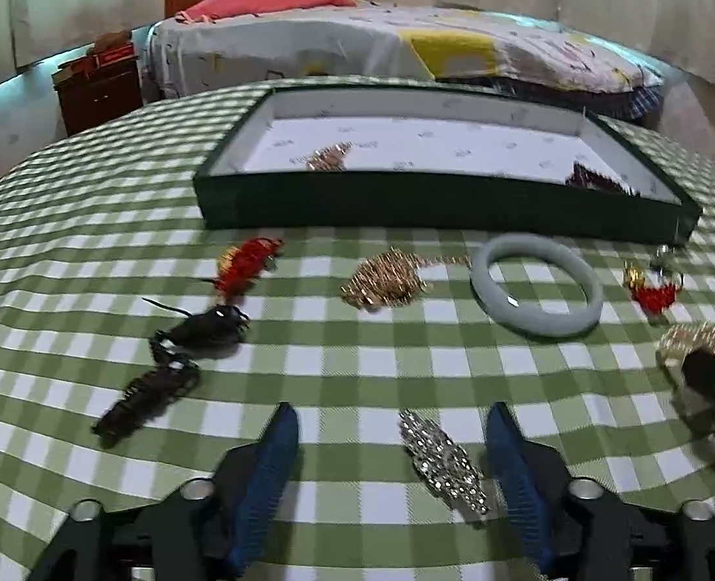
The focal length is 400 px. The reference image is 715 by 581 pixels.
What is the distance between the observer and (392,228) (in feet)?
0.747

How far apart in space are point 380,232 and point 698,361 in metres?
0.175

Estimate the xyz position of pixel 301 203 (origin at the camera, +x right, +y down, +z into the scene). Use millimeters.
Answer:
(-31, -48, 216)

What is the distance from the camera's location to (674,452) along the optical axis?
11.5cm

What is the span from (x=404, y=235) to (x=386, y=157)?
0.354 feet

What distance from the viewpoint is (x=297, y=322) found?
0.174 meters

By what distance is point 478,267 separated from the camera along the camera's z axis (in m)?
0.186

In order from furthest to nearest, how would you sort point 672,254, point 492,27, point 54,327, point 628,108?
1. point 628,108
2. point 492,27
3. point 672,254
4. point 54,327

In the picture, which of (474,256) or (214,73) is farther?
(214,73)

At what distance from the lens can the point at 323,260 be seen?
20.6 cm

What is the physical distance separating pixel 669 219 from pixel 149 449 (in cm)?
31.6

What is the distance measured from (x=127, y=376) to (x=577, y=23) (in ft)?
6.745

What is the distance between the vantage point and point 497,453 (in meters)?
0.103

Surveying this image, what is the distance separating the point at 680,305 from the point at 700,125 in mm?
1741

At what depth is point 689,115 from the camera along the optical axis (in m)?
1.156

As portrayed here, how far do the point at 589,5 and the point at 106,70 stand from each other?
2.308m

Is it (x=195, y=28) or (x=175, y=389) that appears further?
(x=195, y=28)

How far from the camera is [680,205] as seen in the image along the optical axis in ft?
0.652

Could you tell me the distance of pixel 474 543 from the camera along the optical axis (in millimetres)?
102

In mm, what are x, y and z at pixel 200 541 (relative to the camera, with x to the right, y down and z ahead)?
(-32, 48, 63)

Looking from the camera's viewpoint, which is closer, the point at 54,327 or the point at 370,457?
the point at 370,457

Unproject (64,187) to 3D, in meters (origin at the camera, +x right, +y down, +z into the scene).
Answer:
(-0.291, -0.105, 0.310)

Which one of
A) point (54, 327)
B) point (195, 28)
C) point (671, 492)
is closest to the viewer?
point (671, 492)
